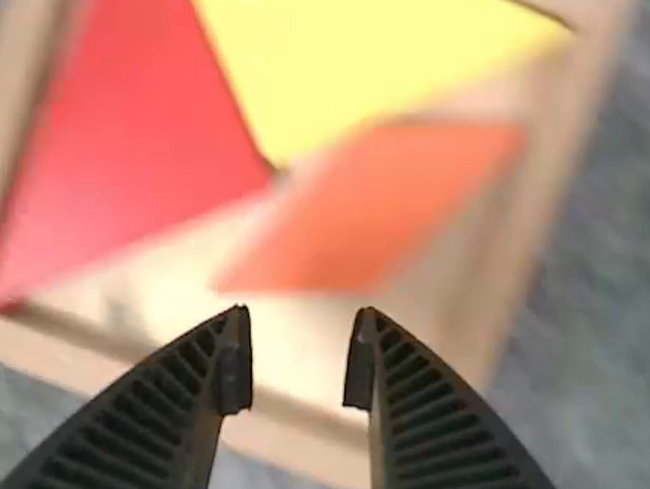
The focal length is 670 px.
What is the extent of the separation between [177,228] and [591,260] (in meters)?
0.097

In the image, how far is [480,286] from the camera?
6.06 inches

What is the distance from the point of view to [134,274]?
15.7 centimetres

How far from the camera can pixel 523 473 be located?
9.1 centimetres

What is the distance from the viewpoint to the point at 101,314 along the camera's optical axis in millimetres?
158

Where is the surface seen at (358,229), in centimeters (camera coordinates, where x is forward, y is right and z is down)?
(15.3, 0.8, -0.3)

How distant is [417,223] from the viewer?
0.152m

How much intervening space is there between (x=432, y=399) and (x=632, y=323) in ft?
0.269

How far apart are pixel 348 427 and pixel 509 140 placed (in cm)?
7.6

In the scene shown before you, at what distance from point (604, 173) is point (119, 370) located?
0.121 m

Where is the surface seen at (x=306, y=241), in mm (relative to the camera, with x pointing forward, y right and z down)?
(156, -4, -1)

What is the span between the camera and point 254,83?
145 mm

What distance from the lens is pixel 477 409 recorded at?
0.102m

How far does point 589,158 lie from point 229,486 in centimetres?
11.6

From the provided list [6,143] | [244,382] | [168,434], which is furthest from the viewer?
[6,143]

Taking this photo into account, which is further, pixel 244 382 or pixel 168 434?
pixel 244 382

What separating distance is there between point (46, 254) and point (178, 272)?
3.0cm

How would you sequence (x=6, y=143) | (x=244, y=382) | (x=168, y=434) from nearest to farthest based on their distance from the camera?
(x=168, y=434), (x=244, y=382), (x=6, y=143)

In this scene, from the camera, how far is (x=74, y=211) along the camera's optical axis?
150 millimetres

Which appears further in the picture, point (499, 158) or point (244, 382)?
point (499, 158)

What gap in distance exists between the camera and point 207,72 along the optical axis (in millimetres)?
144

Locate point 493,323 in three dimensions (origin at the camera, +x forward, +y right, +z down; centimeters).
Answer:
(15.6, 3.8, 1.8)

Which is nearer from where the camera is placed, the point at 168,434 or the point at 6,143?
the point at 168,434
